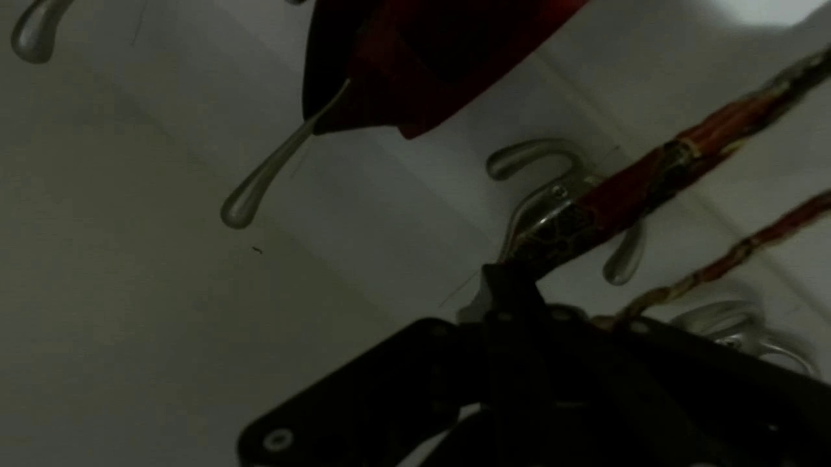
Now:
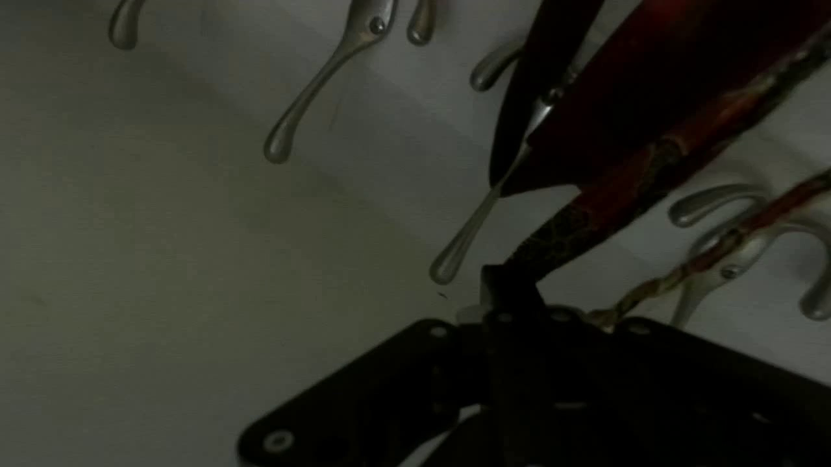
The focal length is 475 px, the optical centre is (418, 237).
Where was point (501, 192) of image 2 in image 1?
[314, 128]
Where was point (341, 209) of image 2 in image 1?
[144, 142]
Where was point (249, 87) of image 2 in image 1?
out of view
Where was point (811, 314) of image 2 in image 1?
[610, 277]
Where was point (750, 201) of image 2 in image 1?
[566, 158]
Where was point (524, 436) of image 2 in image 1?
on the gripper
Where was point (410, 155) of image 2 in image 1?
[228, 84]
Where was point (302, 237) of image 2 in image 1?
[82, 167]
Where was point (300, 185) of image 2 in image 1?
[92, 107]
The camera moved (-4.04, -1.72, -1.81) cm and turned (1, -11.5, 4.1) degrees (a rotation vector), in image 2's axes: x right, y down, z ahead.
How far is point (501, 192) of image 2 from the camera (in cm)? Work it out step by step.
In image 1: (314, 128)
Lens distortion: small
Corrected for the turn = (314, 128) rotated by (-1, 11.5, -4.1) degrees = (404, 143)
Disparity in x = 404 − 501 = -97 px
Pixels from centre = 404 − 418 = -14 px
Depth = (focal length × move right − pixels from centre × move ahead) / disparity = (475 × (-4.04) − (-14) × (-1.81)) / (-97) = (-1919 − 25.34) / (-97) = -1944.34 / (-97) = 20.0 cm
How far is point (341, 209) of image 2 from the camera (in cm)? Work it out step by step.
In image 1: (144, 142)
Lens distortion: small
Corrected for the turn = (144, 142) rotated by (-1, 11.5, -4.1) degrees = (255, 173)
Disparity in x = 255 − 341 = -86 px
Pixels from centre = 255 − 418 = -163 px
Depth = (focal length × move right − pixels from centre × move ahead) / disparity = (475 × (-4.04) − (-163) × (-1.81)) / (-86) = (-1919 − 295.03) / (-86) = -2214.03 / (-86) = 25.7 cm
